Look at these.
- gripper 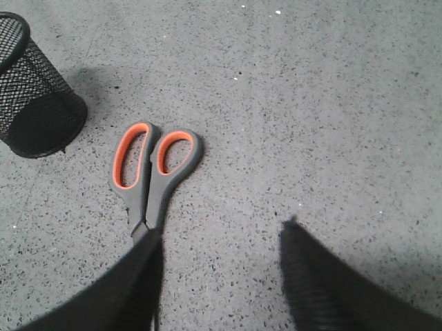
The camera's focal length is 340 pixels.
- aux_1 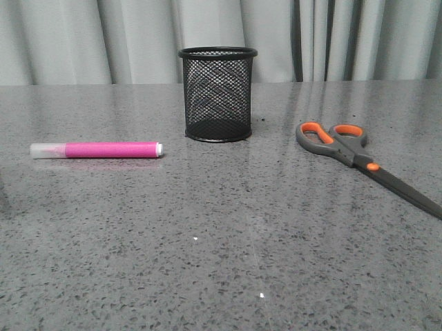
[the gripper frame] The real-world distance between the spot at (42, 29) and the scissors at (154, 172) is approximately 29.6 cm.
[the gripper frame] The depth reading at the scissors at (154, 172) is 27.6 cm.
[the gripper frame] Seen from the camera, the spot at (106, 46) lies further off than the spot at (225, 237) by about 15.1 cm.
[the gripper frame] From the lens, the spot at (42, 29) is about 43.6 cm away.
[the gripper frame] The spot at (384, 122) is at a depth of 27.5 cm.
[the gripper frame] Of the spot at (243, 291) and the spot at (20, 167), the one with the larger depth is the spot at (20, 167).
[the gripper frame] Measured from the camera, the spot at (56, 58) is 39.9 cm away.
